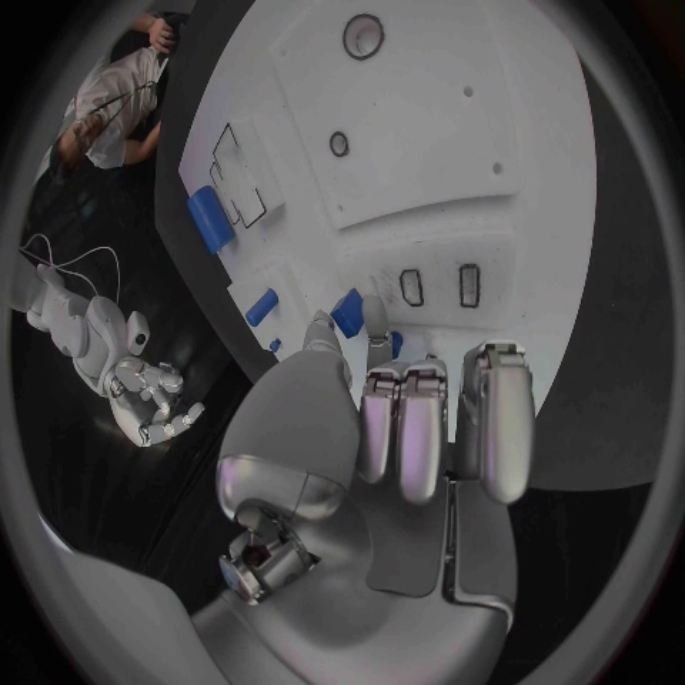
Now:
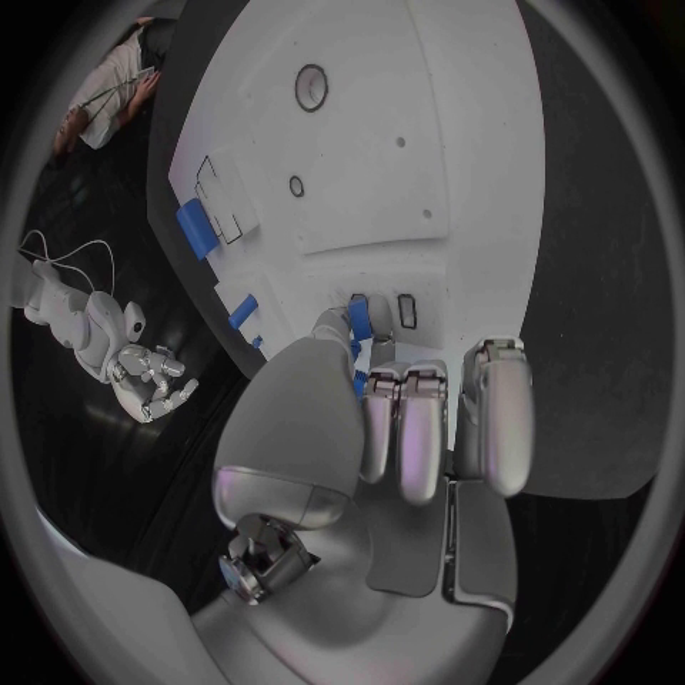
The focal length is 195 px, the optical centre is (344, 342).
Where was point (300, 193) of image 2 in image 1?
[343, 152]
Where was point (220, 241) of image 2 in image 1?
[236, 231]
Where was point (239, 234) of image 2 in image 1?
[261, 212]
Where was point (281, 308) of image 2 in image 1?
[306, 304]
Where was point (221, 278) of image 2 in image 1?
[235, 278]
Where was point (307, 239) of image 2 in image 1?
[349, 207]
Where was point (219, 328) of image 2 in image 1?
[230, 338]
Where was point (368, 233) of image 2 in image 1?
[430, 192]
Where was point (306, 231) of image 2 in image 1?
[348, 198]
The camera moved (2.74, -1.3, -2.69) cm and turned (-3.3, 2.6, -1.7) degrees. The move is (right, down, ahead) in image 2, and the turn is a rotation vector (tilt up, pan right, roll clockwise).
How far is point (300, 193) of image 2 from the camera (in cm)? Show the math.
Match in image 1: (343, 152)
Lens distortion: too large to triangulate
Estimated depth: about 11.2 cm
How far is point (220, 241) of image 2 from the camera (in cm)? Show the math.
Match in image 1: (236, 231)
Lens distortion: too large to triangulate
Estimated depth: about 21.0 cm
